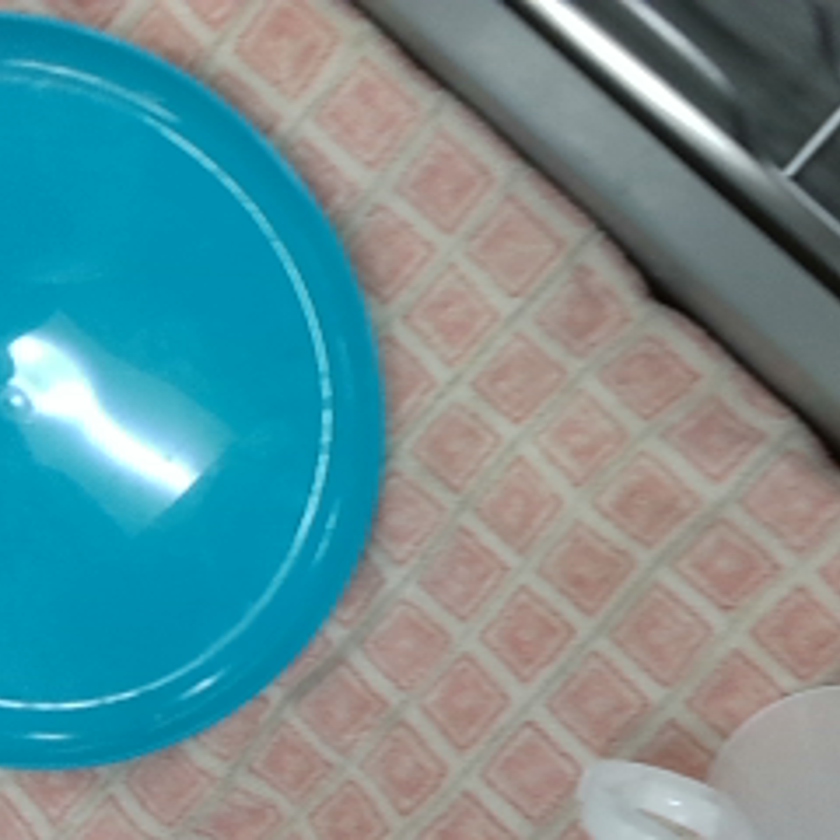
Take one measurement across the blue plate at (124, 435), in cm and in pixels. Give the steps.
Real span ≈ 16.6 cm
Opposite edges: (122, 43), (122, 757)
Apparent span = 757 − 43 = 714 px
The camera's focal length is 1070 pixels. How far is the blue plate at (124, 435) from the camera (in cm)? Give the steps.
Distance = focal length × real span / apparent span = 1070 × 16.6 / 714 = 24.9 cm
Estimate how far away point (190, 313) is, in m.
0.250
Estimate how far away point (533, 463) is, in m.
0.254
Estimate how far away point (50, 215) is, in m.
0.250
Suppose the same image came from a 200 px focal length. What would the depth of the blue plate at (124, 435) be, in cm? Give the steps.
Distance = focal length × real span / apparent span = 200 × 16.6 / 714 = 4.6 cm
